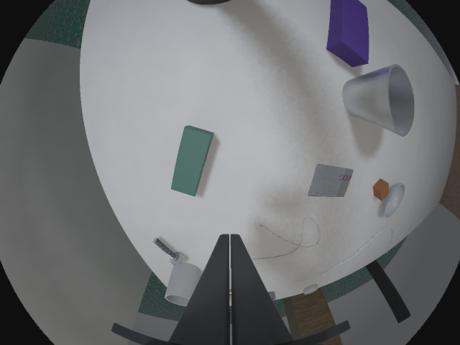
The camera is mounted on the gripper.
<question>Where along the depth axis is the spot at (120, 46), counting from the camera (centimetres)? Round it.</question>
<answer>13</answer>
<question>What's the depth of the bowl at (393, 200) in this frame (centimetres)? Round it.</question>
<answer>23</answer>
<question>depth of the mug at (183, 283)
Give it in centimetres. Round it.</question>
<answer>23</answer>
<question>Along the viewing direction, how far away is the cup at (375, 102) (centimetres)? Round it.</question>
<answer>10</answer>
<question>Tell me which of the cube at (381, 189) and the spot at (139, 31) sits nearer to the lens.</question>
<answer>spot at (139, 31)</answer>
